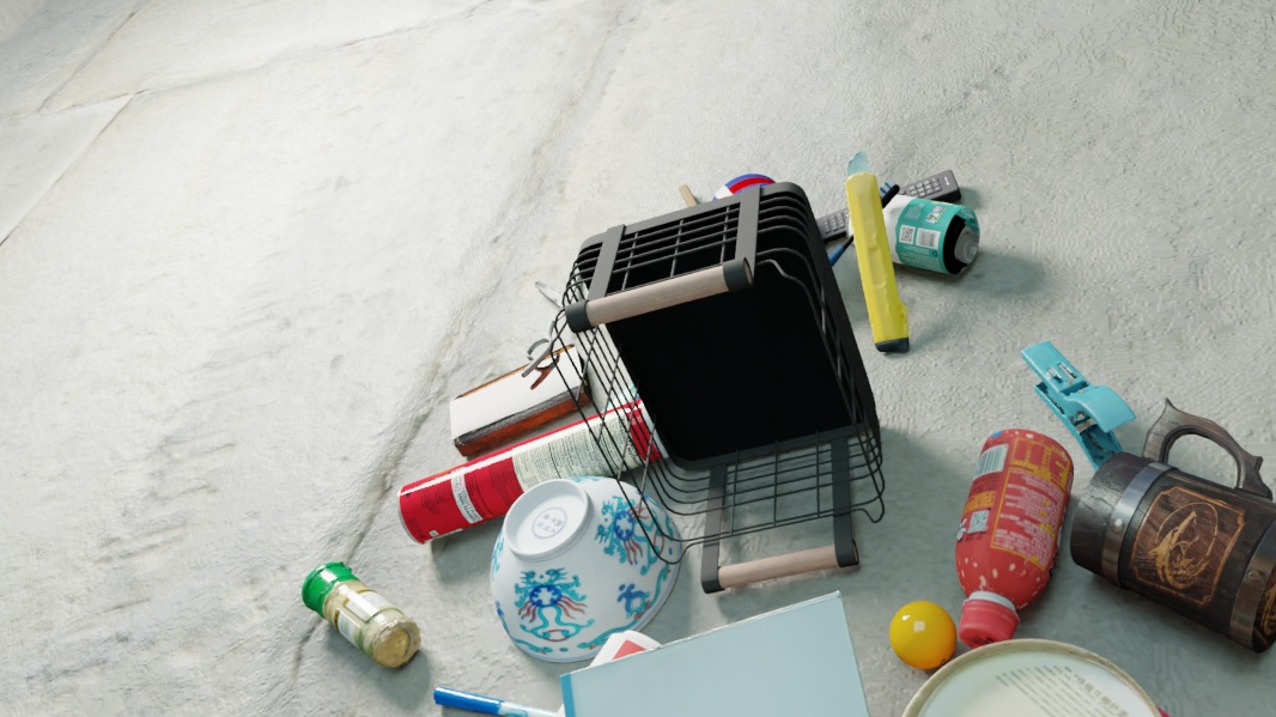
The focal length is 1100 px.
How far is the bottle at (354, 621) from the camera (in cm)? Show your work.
Edge pixels: (310, 572), (413, 657)
Real size ≈ 10.1 cm
Size in pixels = √((413 − 310)² + (657 − 572)²) = 134 px
Depth = focal length × real size ÷ size in pixels = 1100 × 10.1 ÷ 134 = 82.9 cm
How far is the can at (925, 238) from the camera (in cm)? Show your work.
Edge pixels: (886, 233), (979, 233)
Real size ≈ 7.6 cm
Size in pixels = 979 − 886 = 93 px
Depth = focal length × real size ÷ size in pixels = 1100 × 7.6 ÷ 93 = 89.9 cm
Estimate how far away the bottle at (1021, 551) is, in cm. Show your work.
Edge pixels: (1028, 429), (980, 647)
Real size ≈ 13.6 cm
Size in pixels = √((1028 − 980)² + (647 − 429)²) = 223 px
Depth = focal length × real size ÷ size in pixels = 1100 × 13.6 ÷ 223 = 67.1 cm
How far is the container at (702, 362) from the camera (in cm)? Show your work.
Edge pixels: (673, 211), (793, 577)
Real size ≈ 25.3 cm
Size in pixels = √((793 − 673)² + (577 − 211)²) = 385 px
Depth = focal length × real size ÷ size in pixels = 1100 × 25.3 ÷ 385 = 72.3 cm
